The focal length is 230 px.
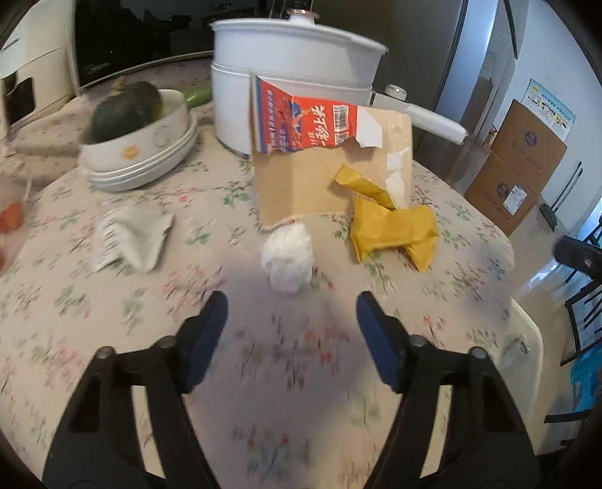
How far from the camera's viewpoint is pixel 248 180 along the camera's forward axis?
10.14 inches

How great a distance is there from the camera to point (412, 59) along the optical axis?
0.348 meters

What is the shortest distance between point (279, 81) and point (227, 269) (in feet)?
0.608

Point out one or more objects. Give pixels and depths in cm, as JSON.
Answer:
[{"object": "white pot", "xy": [294, 75], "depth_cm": 18.7}]

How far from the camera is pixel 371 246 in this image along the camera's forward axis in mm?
193

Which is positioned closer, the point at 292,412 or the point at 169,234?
the point at 292,412

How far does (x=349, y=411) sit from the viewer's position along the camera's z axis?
123mm

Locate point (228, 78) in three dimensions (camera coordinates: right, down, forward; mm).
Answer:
(-71, -178, 208)

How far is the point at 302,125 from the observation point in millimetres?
210

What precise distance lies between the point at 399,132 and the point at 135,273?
0.296 metres

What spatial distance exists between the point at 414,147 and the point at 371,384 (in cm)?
51.5

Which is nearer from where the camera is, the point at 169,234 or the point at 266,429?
the point at 266,429

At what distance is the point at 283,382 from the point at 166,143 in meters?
0.252

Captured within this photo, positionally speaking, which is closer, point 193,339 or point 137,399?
point 193,339

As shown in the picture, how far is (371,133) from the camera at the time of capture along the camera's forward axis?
0.206 metres

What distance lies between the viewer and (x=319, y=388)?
0.438ft

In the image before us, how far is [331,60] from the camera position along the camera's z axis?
0.576 ft

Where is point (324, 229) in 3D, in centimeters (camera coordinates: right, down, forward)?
(3.2, -0.8, 22.7)
